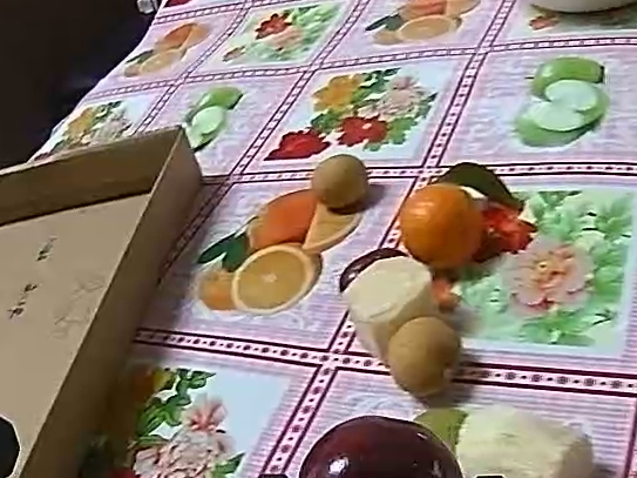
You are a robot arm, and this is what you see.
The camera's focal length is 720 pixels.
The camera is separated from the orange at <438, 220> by 0.284 m.
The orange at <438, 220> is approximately 0.033 m in width.
